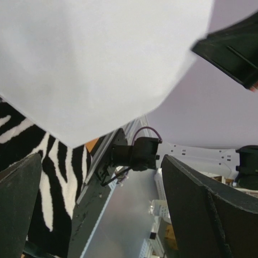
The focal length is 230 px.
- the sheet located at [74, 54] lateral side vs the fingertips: left
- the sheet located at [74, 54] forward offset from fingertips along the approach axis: 11.5 cm
